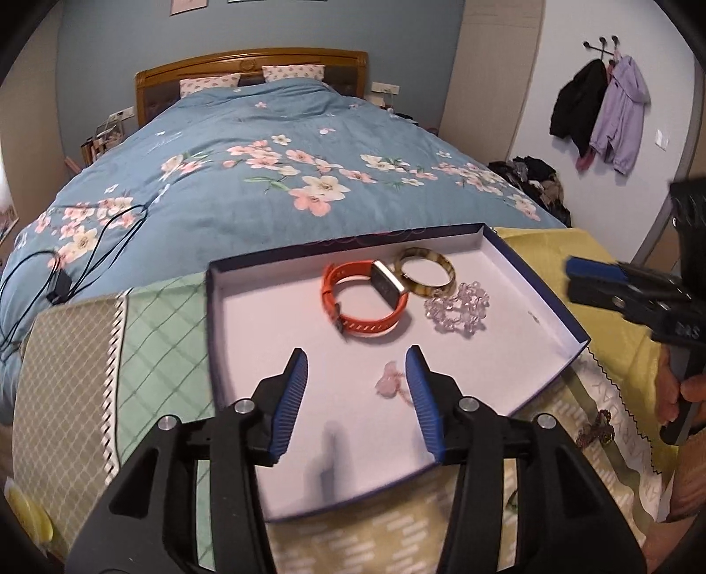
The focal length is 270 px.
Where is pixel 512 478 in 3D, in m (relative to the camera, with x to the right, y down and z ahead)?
(0.107, 0.133, 0.127)

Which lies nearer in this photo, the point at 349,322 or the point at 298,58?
the point at 349,322

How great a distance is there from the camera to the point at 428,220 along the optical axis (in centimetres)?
48.2

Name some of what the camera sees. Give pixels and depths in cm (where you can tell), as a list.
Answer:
- yellow-green patterned cloth [397, 530]
- shallow navy tray [545, 287]: 23.1 cm
- clear bead bracelet [457, 309]
- tortoiseshell bangle [424, 275]
- orange watch [364, 298]: 22.7 cm
- small pink ring [391, 382]

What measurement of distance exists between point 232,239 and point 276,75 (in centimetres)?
173.1

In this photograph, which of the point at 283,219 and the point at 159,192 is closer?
the point at 283,219

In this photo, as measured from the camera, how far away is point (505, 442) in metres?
0.06

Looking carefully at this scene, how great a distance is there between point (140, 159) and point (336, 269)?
91.0 centimetres

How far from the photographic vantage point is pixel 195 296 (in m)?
0.20

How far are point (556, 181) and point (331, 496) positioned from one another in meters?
1.88

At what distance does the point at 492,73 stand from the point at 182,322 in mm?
2461

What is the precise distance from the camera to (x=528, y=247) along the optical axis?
12.84 inches

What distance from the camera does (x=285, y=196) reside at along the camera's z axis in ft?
1.41

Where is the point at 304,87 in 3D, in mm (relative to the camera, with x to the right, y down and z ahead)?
(-330, -1260, 1388)

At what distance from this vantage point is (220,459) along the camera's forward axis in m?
0.05

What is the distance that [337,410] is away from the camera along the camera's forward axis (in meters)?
0.16

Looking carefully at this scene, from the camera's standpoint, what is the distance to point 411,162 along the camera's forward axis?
0.80 metres
